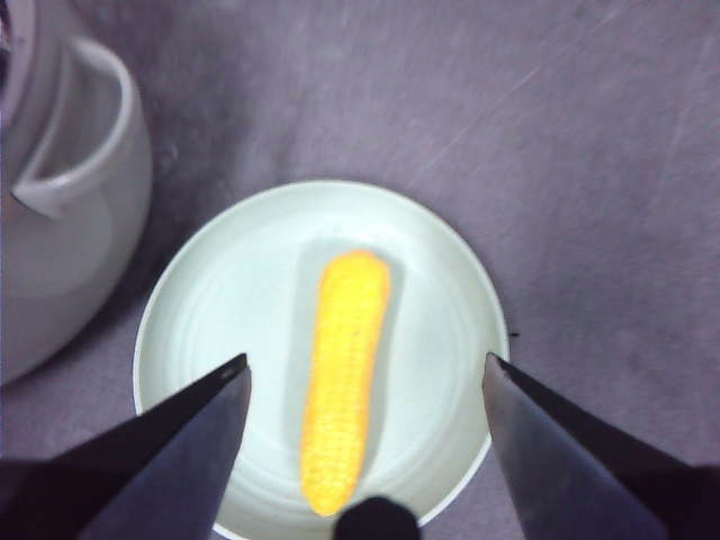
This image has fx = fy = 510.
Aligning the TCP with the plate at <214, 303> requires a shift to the left.
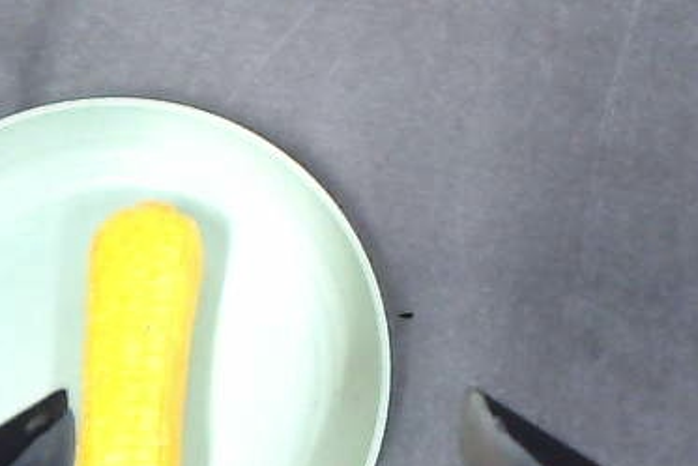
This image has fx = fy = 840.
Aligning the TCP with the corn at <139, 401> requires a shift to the left.
